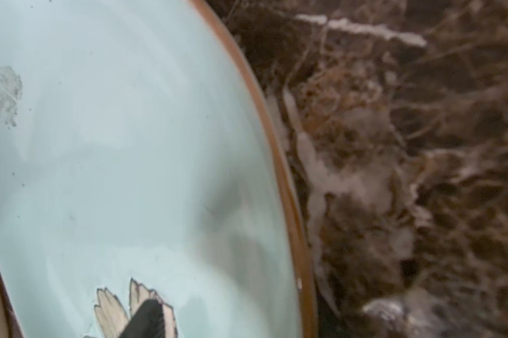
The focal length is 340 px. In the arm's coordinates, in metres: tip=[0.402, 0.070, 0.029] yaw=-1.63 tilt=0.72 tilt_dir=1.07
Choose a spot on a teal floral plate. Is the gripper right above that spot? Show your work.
Teal floral plate: pixel (135, 181)
Going straight down, the gripper lands at: (243, 303)
Gap right in the image ≈ -0.051 m
Gap up in the image ≈ 0.024 m
Image right, in the arm's axes = (cos(yaw), sin(yaw)) = (cos(-1.63), sin(-1.63)) = (-0.059, -0.998)
Image up, in the arm's axes = (-sin(yaw), cos(yaw)) = (0.998, -0.059)
Move = gap right × image right + gap up × image up = -0.051 × (-0.059, -0.998) + 0.024 × (0.998, -0.059) = (0.027, 0.049) m
Target = tip + move = (0.402, 0.070) + (0.027, 0.049) = (0.429, 0.119) m
Distance to move = √(0.027² + 0.049²) = 0.056 m
Lined up (within 0.02 m)? 0.056 ≥ 0.02, so no
